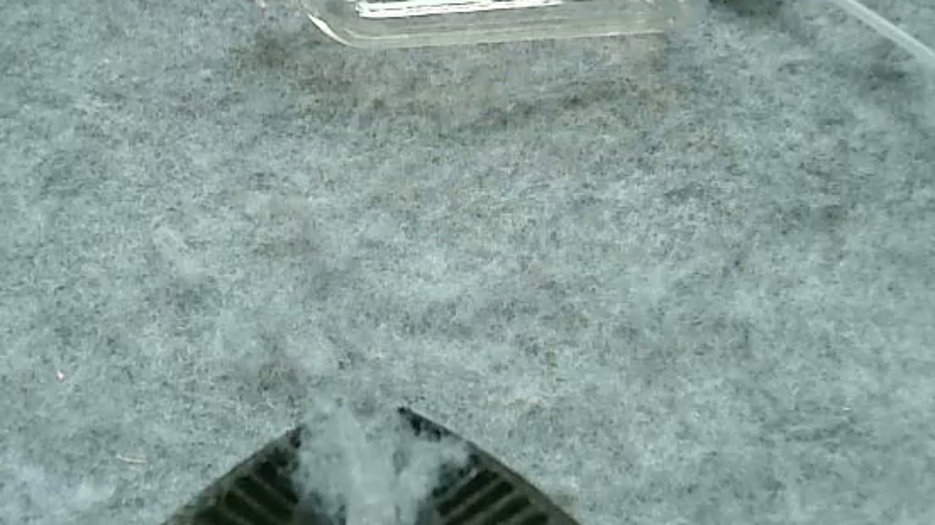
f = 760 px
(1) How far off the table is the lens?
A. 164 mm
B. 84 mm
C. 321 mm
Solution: A
